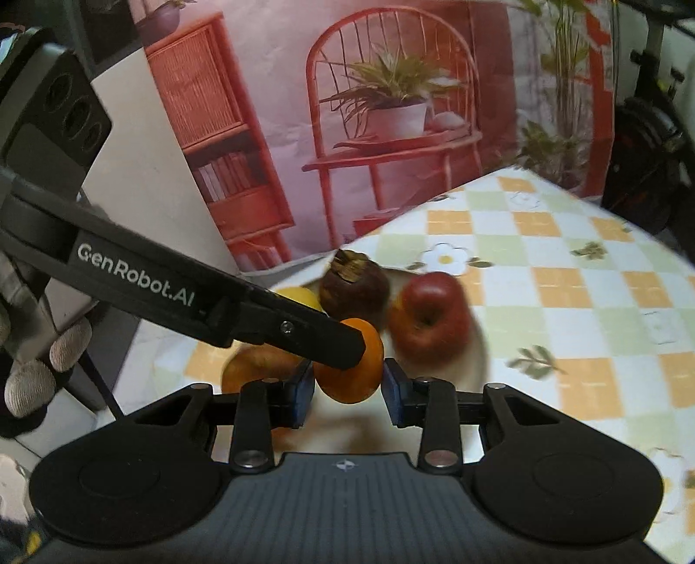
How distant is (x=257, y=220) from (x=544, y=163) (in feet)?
2.630

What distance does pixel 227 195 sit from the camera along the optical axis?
747mm

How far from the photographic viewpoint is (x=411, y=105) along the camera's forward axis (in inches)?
25.42

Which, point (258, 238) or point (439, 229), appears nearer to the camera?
point (439, 229)

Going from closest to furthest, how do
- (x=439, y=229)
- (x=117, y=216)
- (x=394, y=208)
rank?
(x=439, y=229), (x=394, y=208), (x=117, y=216)

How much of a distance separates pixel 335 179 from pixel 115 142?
2.596ft

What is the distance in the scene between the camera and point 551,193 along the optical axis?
0.369m

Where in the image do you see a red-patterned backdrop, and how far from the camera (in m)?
(369, 109), 0.649 m

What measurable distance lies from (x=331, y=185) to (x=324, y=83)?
0.253m

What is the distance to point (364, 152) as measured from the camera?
718mm

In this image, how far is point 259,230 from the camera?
2.692ft

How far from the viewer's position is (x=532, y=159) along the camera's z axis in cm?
73.3

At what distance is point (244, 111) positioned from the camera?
2.037 feet

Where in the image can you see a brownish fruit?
[256, 367]

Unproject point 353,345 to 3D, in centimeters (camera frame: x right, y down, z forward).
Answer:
(0.3, 2.0, 11.3)

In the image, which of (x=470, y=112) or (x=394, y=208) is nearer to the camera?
(x=470, y=112)

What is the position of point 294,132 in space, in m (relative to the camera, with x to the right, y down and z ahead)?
(-0.116, -0.349, 0.670)

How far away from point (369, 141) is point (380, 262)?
1.582 ft

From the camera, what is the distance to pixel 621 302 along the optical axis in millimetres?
219
